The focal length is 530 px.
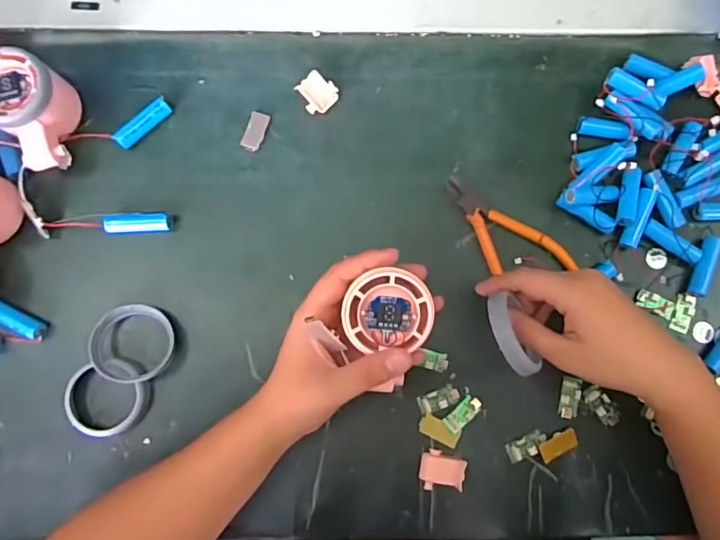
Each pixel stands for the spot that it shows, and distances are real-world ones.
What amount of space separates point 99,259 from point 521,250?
13.22 inches

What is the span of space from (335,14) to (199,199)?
19.5 centimetres

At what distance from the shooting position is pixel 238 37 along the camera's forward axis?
0.459m

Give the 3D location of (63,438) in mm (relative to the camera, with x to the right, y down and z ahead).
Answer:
(-222, 127, 420)

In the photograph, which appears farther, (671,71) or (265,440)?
(671,71)

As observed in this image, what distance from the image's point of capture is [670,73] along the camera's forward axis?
0.415 m

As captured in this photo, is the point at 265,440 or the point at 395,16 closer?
the point at 265,440

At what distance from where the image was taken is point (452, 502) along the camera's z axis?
0.400m

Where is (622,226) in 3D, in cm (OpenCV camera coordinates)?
(21.0, -3.5, 41.1)

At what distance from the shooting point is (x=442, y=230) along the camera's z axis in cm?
43.1

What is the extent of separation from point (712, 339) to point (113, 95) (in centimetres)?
52.6

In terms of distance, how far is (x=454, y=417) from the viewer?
40.5 centimetres

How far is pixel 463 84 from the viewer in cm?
44.0

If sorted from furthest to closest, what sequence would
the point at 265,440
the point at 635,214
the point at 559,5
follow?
1. the point at 559,5
2. the point at 635,214
3. the point at 265,440

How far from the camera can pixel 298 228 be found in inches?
17.12

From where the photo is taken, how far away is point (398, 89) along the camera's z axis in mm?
440

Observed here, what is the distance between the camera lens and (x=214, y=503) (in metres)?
0.357

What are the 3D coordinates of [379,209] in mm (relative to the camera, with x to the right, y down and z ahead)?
(17, -50, 439)

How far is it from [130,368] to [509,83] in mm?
378

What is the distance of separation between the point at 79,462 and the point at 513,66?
1.529ft

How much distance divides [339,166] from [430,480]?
25.6 centimetres

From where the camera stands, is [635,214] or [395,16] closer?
[635,214]

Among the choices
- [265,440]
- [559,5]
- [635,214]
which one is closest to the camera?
[265,440]
